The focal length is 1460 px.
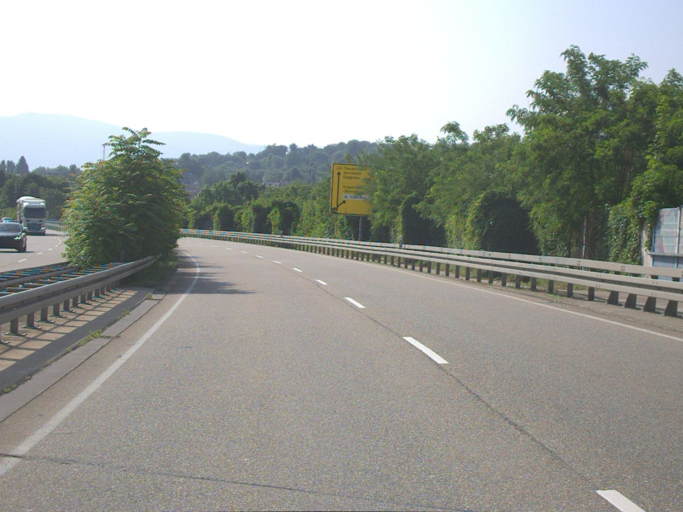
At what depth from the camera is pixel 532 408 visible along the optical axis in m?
12.4

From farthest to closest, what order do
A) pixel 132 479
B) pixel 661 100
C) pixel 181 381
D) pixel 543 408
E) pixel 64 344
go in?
pixel 661 100 > pixel 64 344 > pixel 181 381 > pixel 543 408 > pixel 132 479

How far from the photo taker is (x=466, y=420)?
1167cm

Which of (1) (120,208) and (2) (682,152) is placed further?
(2) (682,152)

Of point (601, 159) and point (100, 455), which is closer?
point (100, 455)

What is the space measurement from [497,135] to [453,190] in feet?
10.7

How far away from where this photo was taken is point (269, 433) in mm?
10929

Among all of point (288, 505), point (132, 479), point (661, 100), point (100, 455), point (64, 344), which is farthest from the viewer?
point (661, 100)

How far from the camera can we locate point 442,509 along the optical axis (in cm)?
799

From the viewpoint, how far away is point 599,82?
45878 millimetres

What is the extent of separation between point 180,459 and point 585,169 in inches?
1414

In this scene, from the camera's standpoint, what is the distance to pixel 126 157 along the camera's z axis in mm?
45690

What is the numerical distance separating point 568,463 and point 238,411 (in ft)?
11.7

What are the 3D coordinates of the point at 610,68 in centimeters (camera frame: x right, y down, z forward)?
(858, -596, 4686)

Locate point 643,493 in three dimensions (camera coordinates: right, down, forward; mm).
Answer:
(1763, 1379, 8567)

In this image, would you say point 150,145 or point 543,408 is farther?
point 150,145

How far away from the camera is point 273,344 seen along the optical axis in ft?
61.6

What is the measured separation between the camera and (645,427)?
1130 centimetres

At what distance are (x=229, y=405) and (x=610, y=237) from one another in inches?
1320

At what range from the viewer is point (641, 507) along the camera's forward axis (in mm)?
8048

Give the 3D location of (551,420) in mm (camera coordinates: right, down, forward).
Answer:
(1659, 1292, 11575)

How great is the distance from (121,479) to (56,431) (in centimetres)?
211

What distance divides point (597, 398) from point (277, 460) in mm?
4495
